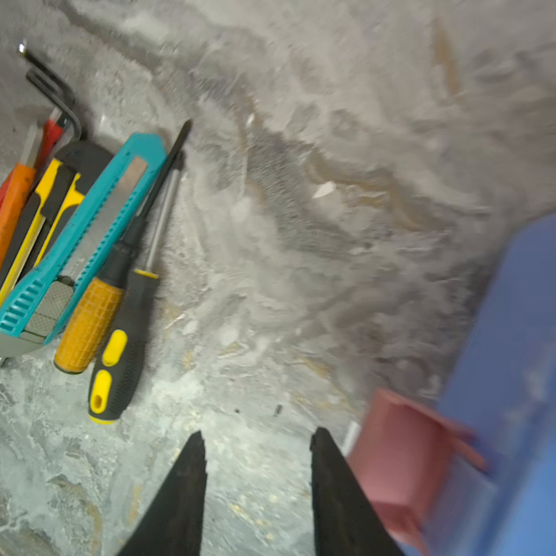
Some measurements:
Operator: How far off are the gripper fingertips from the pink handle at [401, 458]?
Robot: 6.2 cm
